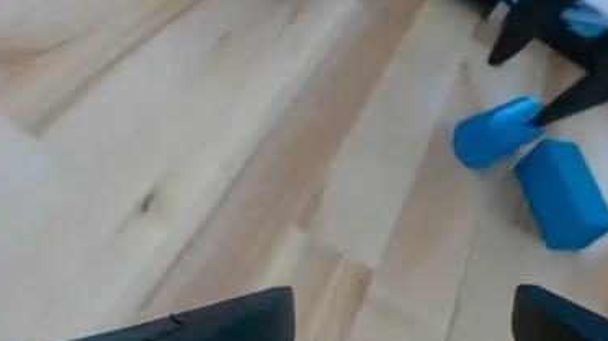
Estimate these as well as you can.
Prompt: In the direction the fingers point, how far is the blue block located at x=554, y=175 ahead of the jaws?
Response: 20.6 centimetres.

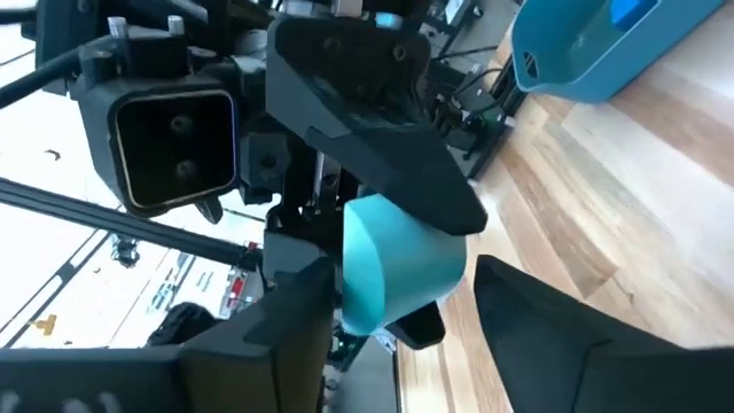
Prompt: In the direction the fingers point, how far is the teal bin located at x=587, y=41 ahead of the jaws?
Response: 35.0 centimetres.

